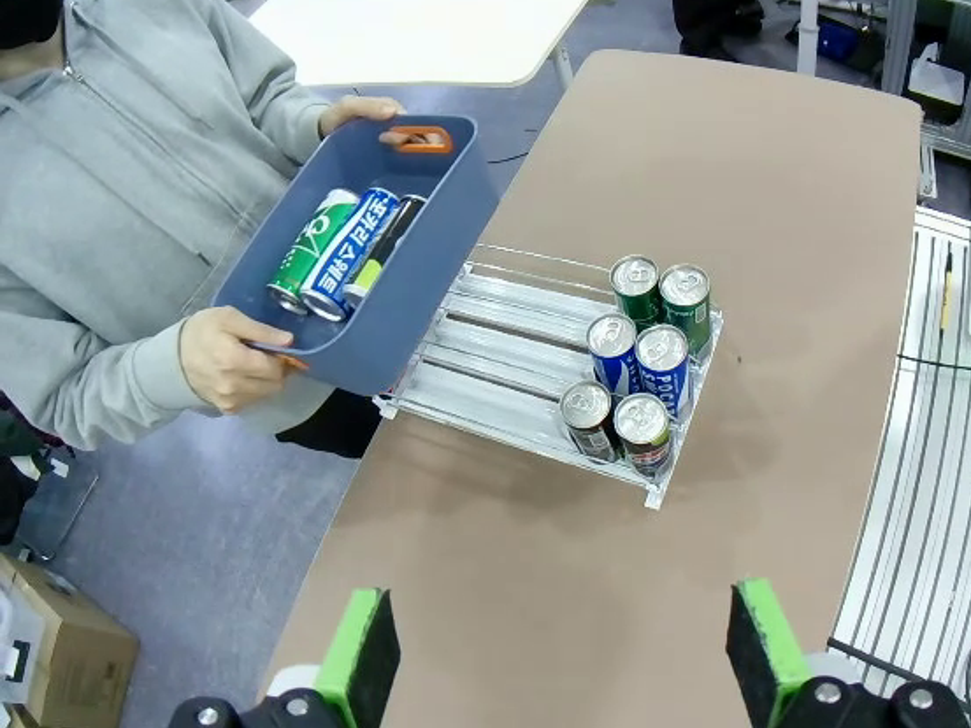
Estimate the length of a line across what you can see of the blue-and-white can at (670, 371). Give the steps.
Actual size ~ 4.7 cm
Endpoints: (641, 374), (688, 370)
Size in the image = sqrt((688 - 641)**2 + (374 - 370)**2) = 47 px
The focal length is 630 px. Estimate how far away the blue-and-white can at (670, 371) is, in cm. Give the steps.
Depth = focal length * actual size / size in the image = 630 * 4.7 / 47 = 63.0 cm
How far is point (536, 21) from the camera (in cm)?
113.9
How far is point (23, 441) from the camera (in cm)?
164.6
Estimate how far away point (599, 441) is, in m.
0.632
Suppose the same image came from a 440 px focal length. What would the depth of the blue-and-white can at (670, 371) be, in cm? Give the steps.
Depth = focal length * actual size / size in the image = 440 * 4.7 / 47 = 44.0 cm
